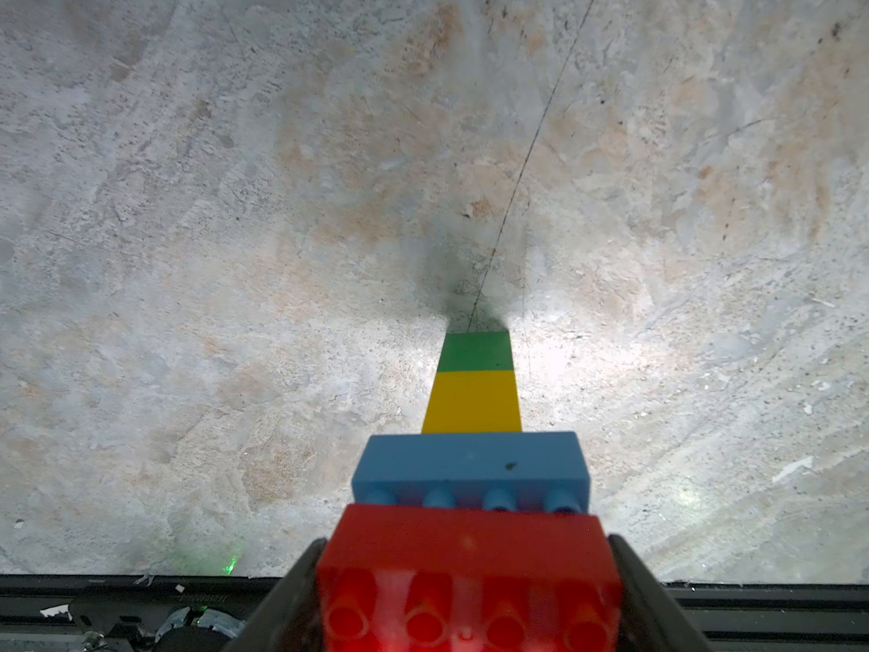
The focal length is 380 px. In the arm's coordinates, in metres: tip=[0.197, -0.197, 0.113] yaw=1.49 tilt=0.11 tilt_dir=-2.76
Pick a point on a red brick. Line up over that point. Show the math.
Red brick: at (463, 612)
Spot straight below the gripper: (468, 551)
Offset right in the picture ≈ 0.001 m
Offset up in the picture ≈ 0.005 m (measured parallel to the ground, though from here the point appears below the landing spot)
Picture right, in the arm's axes = (cos(yaw), sin(yaw)) = (cos(1.49), sin(1.49)) = (0.081, 0.997)
Picture up, in the arm's axes = (-sin(yaw), cos(yaw)) = (-0.997, 0.081)
Move = offset right · picture right + offset up · picture up = 0.001 · (0.081, 0.997) + 0.005 · (-0.997, 0.081) = (-0.005, 0.001) m
Goal = tip + move = (0.197, -0.197) + (-0.005, 0.001) = (0.192, -0.196) m
Distance to move = √((-0.005)² + 0.001²) = 0.005 m
Already lined up (within 0.02 m)? 0.005 < 0.02, so yes
